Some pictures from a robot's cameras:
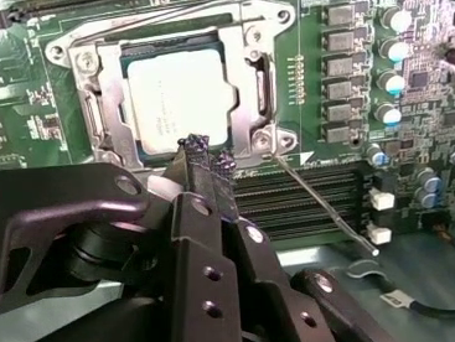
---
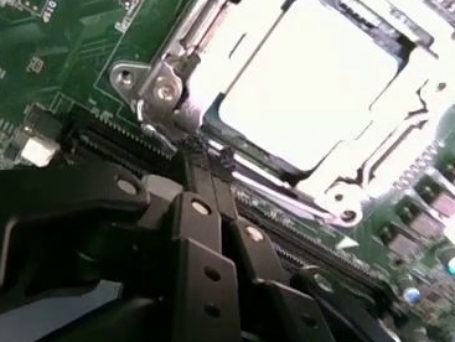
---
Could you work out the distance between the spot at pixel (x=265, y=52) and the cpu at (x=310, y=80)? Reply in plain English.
approx 0.6 inches
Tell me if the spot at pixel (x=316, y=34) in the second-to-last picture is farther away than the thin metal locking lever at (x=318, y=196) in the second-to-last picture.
no
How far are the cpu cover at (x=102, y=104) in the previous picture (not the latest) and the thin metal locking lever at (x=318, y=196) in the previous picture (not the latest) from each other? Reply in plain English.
They're about 4.4 inches apart.
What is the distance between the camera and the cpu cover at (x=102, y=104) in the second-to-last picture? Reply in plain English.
About 8.2 inches.
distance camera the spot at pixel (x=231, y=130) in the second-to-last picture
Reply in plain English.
About 8.7 inches from the camera.
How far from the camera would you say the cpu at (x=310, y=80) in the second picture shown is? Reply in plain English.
The camera is 6.0 inches from the cpu at (x=310, y=80) in the second picture shown.
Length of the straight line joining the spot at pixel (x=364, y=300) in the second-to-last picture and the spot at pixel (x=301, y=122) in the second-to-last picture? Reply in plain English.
Looks like 3.4 inches.
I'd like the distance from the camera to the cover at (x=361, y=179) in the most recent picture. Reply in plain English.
The cover at (x=361, y=179) in the most recent picture sits about 6.8 inches away.
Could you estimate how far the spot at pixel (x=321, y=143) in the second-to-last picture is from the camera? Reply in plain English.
Estimated at 9.3 inches.
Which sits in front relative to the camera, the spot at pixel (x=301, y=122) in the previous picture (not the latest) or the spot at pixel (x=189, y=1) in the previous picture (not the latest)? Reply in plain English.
The spot at pixel (x=189, y=1) in the previous picture (not the latest) is nearer.
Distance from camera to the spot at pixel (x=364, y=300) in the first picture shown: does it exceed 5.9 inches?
yes
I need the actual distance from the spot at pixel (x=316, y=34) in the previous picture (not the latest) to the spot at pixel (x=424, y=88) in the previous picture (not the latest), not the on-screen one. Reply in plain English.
Approximately 2.2 inches.
